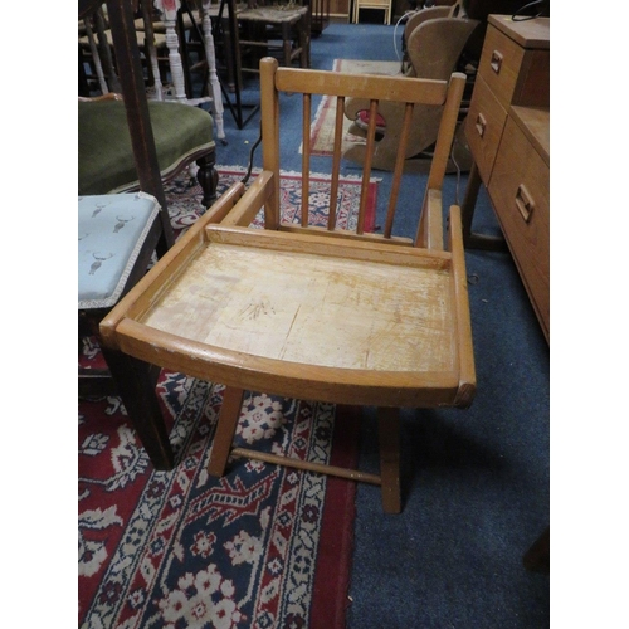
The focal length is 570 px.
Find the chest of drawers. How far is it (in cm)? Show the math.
Pixel: (515, 146)
Edges: (505, 15), (547, 337)
Size in the image = √((547 - 505)² + (337 - 15)²) = 325 px
Actual size ≈ 61.8 cm
Distance = focal length · actual size / size in the image = 570 · 61.8 / 325 = 108.4 cm
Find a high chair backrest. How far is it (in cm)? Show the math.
Pixel: (371, 93)
Edges: (261, 98), (444, 174)
Size in the image = √((444 - 261)² + (174 - 98)²) = 198 px
Actual size ≈ 32.1 cm
Distance = focal length · actual size / size in the image = 570 · 32.1 / 198 = 92.4 cm
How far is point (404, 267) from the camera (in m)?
0.81
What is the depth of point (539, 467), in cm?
102.9
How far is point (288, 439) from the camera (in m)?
1.06
